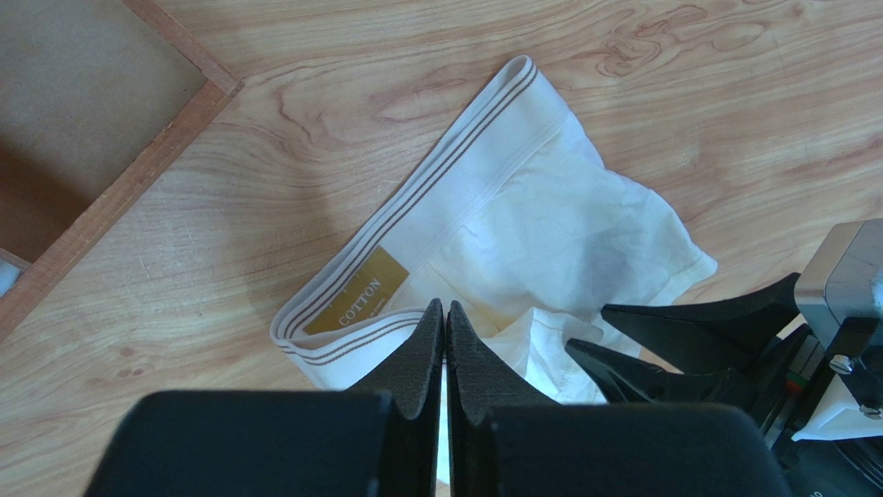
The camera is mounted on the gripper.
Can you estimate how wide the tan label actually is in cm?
approximately 2.2 centimeters
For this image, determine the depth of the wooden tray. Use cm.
approximately 16.8 centimeters
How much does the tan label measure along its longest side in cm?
approximately 4.9 centimeters
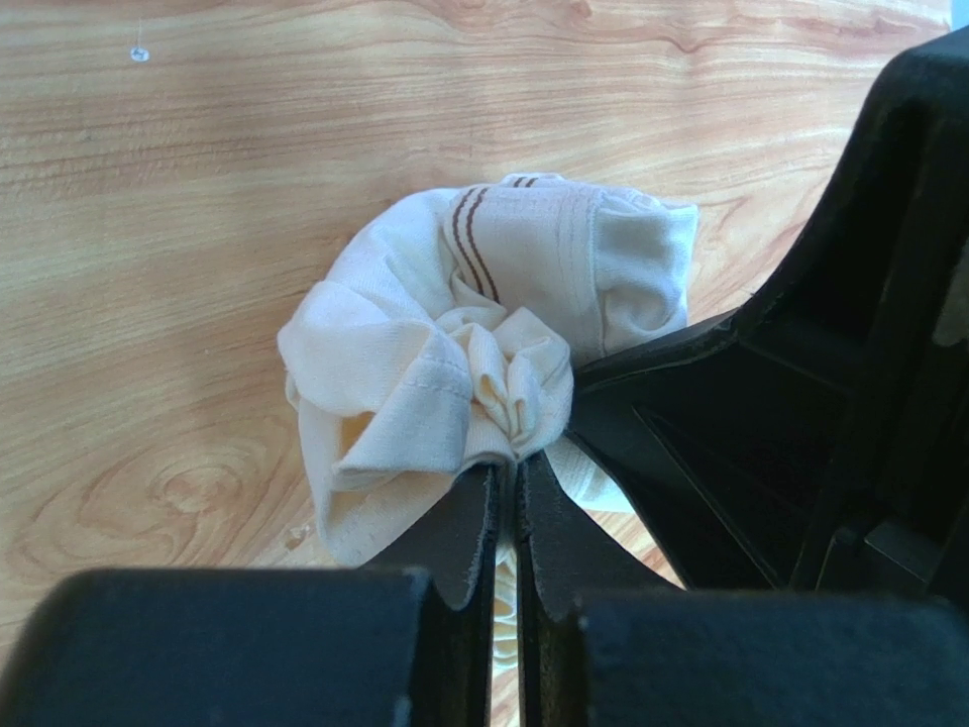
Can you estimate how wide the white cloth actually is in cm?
approximately 8.7 centimeters
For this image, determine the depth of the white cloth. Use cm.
approximately 13.9 centimeters
